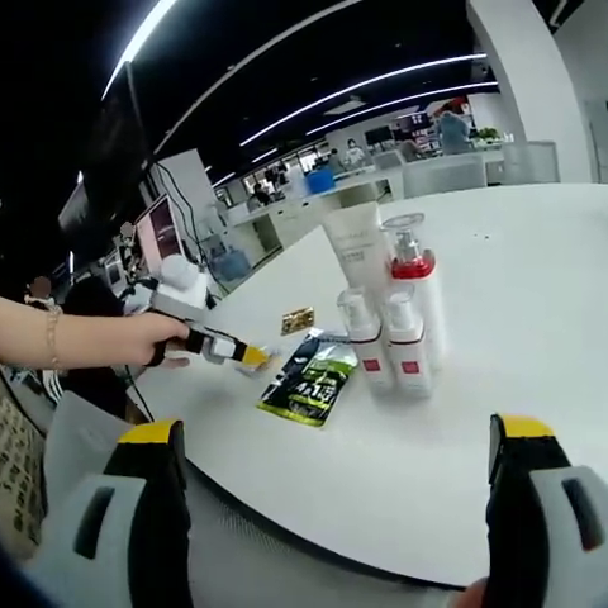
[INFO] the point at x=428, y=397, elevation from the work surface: 0 centimetres
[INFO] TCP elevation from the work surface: 12 centimetres
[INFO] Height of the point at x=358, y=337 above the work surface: 9 centimetres
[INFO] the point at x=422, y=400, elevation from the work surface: 0 centimetres
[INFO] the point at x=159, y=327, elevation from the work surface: 15 centimetres
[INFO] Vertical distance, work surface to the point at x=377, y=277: 12 centimetres
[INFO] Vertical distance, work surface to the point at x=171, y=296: 17 centimetres
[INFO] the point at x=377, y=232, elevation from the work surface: 16 centimetres
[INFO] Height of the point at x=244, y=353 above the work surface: 5 centimetres
